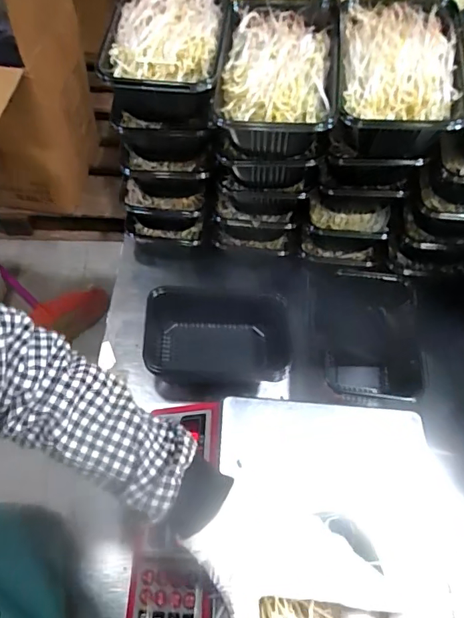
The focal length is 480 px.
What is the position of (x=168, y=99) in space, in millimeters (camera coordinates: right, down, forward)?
(-65, -206, 479)

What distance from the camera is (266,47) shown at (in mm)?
503

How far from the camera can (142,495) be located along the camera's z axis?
1.116ft

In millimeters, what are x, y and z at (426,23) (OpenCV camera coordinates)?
(197, -292, 530)

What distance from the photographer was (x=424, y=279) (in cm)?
70.0

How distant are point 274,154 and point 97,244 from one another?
1.322 meters

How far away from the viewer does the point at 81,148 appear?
1.498 m

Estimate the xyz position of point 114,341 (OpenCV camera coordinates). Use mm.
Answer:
(-169, 47, 667)

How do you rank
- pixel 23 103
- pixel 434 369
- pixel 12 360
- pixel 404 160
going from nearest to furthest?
pixel 12 360 → pixel 404 160 → pixel 434 369 → pixel 23 103

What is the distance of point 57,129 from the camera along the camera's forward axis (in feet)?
4.367

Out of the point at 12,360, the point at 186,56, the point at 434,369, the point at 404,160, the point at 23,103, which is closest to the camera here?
the point at 12,360

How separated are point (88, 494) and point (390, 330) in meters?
0.452

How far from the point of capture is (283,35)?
1.690ft

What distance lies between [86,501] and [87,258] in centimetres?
129.6

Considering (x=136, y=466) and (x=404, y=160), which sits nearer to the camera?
(x=136, y=466)

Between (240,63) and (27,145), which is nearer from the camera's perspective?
(240,63)

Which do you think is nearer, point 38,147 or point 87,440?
point 87,440

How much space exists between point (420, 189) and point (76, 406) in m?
0.490

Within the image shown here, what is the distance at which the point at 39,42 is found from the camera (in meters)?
1.256

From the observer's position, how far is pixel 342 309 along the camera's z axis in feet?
2.250

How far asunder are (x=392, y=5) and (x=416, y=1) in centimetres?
2.5

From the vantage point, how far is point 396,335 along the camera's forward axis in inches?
27.07

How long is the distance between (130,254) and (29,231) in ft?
3.766
